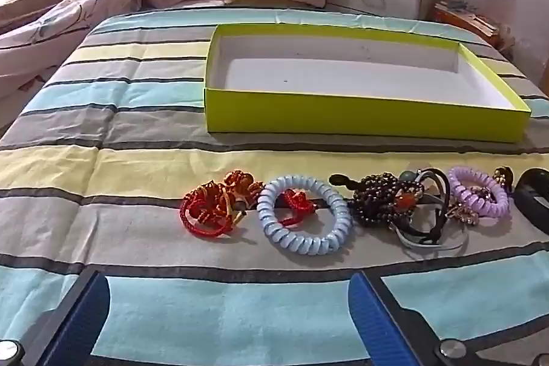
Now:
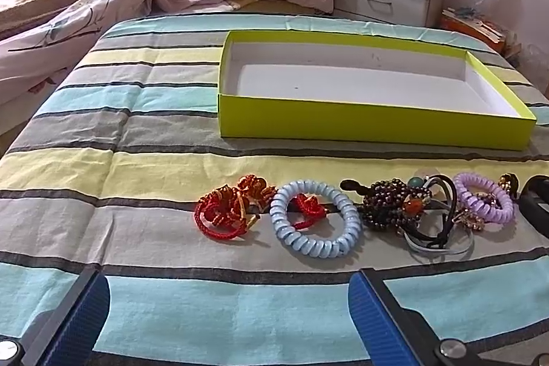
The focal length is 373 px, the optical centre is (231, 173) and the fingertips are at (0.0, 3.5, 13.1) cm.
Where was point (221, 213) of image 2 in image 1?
[207, 210]
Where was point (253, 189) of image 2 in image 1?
[240, 184]
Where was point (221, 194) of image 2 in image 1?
[207, 190]
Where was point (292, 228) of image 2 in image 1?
[280, 224]
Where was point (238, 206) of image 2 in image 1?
[224, 203]
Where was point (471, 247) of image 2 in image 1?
[465, 242]
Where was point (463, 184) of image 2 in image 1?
[457, 178]
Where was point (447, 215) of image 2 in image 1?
[440, 210]
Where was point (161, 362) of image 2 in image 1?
[145, 364]
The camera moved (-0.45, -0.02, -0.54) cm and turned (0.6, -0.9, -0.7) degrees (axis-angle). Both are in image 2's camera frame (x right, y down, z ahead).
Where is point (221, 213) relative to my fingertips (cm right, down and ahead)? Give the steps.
Match in image 1: (207, 210)
Lens distortion: small
Without the rotation = (207, 210) rotated by (-0.6, 0.9, 0.7) degrees = (212, 214)
Shift in x = 212 - 221 = -9 px, too small to triangulate
Depth ≈ 20.6 cm
Right of the camera = (x - centre x) × depth / focal length = (221 - 231) × 20.6 / 373 = -0.6 cm
Down from the camera = (y - centre y) × depth / focal length = (213 - 173) × 20.6 / 373 = 2.2 cm
Offset = (right, down, depth) - fingertips = (-0.6, 2.2, 20.6) - (0.0, 3.5, 13.1) = (-0.6, -1.3, 7.5) cm
Between the fingers? no
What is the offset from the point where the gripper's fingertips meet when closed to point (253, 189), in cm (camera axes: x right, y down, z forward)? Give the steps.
Match in image 1: (240, 184)
Lens distortion: small
Without the rotation = (240, 184) rotated by (-0.6, 0.9, 0.7) degrees = (246, 188)
Shift in x = 246 - 253 = -7 px, too small to triangulate
Depth ≈ 22.0 cm
Right of the camera = (x - centre x) × depth / focal length = (253 - 231) × 22.0 / 373 = 1.3 cm
Down from the camera = (y - centre y) × depth / focal length = (189 - 173) × 22.0 / 373 = 0.9 cm
Offset = (right, down, depth) - fingertips = (1.3, 0.9, 22.0) - (0.0, 3.5, 13.1) = (1.3, -2.6, 8.9) cm
Between the fingers? no
